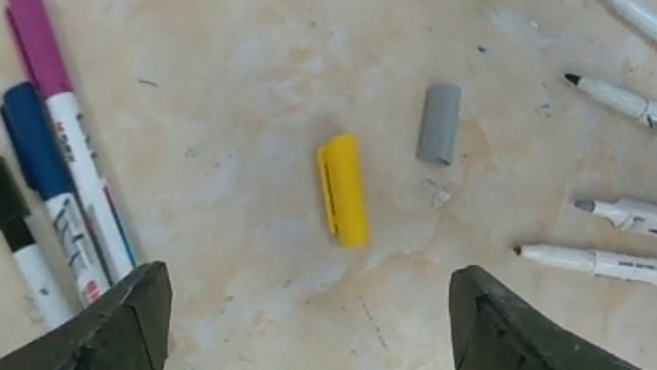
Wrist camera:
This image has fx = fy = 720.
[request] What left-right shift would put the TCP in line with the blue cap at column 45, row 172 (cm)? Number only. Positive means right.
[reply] -9.3
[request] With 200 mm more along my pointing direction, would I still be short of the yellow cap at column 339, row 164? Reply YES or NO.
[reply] NO
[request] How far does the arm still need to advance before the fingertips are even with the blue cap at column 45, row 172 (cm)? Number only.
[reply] 8.3
